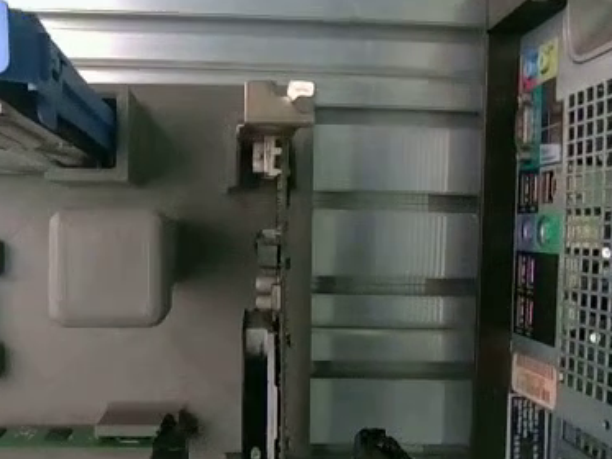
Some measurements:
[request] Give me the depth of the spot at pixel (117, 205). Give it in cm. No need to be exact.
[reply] 29 cm
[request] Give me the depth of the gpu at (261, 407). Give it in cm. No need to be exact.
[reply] 22 cm
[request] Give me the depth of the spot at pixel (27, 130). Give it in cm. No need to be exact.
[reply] 17 cm
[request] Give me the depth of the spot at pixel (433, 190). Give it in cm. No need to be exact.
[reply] 31 cm
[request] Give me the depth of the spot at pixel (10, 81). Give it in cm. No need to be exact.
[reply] 13 cm
